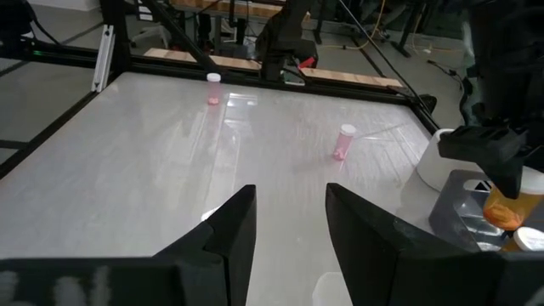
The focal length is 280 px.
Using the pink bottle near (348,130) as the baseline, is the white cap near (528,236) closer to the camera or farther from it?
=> Closer
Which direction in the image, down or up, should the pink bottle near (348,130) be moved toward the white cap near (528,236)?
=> Down
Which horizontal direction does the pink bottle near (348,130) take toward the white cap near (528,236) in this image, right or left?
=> Right
